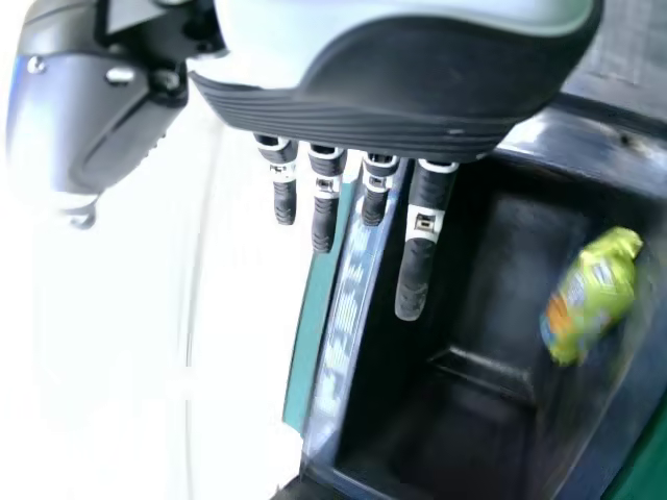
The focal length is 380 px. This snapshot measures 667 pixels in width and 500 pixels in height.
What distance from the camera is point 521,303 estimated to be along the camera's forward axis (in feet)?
1.56

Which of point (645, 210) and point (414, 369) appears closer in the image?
point (645, 210)

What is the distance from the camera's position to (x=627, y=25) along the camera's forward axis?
162 millimetres

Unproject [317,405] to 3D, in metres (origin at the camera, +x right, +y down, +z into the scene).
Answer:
(-0.026, 0.149, 0.292)

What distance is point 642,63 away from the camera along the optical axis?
0.526 feet

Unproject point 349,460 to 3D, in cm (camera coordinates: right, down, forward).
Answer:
(0.1, 21.7, 30.9)

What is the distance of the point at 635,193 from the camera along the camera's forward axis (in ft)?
0.63

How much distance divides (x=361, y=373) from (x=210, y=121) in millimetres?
845

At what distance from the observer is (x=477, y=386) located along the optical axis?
0.47 meters

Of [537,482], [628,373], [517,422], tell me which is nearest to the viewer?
[628,373]

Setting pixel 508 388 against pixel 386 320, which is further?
pixel 508 388

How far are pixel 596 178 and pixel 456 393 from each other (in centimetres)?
34.6

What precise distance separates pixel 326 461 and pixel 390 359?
0.361 ft

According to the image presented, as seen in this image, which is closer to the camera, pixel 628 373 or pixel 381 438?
pixel 628 373

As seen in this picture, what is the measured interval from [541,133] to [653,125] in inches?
2.82

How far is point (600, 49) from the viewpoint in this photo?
0.565 ft

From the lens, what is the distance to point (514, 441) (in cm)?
36.6

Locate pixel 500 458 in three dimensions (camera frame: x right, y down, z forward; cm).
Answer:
(16.2, 25.0, 33.9)

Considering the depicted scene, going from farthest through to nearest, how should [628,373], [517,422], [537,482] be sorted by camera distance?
[517,422], [537,482], [628,373]

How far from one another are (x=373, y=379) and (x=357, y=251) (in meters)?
0.13

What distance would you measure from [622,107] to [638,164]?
4.1cm

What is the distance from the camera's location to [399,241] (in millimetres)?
268

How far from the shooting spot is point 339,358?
11.03 inches
